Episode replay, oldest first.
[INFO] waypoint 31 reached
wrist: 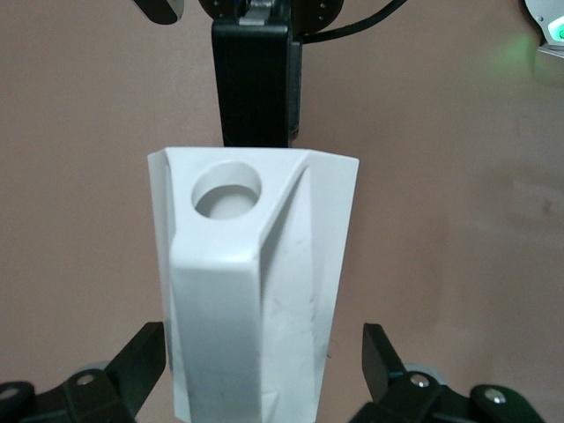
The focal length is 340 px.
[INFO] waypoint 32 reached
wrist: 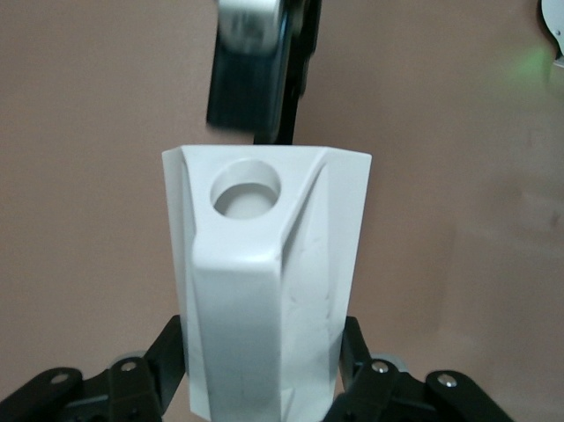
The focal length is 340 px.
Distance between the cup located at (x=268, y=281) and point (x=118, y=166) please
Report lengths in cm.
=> roughly 44.2 centimetres
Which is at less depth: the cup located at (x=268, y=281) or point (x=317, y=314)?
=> the cup located at (x=268, y=281)
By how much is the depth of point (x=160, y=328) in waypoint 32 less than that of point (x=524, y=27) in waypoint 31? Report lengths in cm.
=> 11.9 centimetres
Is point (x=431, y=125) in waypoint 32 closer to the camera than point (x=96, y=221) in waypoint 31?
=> no
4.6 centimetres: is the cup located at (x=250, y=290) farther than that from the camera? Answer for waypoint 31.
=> yes
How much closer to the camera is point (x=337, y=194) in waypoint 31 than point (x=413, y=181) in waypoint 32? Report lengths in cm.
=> 38.4 centimetres
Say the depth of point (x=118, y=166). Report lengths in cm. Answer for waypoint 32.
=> roughly 47.3 centimetres
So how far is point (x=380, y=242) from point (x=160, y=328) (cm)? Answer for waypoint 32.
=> roughly 34.5 centimetres
